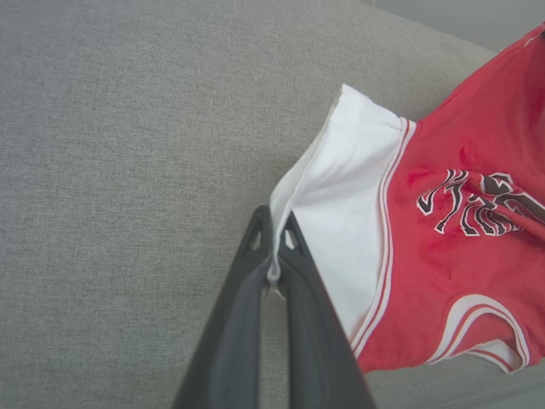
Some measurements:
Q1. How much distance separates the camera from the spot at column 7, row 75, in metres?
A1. 0.183 m

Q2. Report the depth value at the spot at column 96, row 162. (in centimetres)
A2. 18.5 cm

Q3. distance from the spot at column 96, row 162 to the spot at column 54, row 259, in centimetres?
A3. 6.8 cm

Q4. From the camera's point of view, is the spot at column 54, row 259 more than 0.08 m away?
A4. Yes

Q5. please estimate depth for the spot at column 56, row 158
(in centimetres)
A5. 17.8 cm

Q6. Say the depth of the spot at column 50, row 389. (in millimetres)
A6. 151 mm

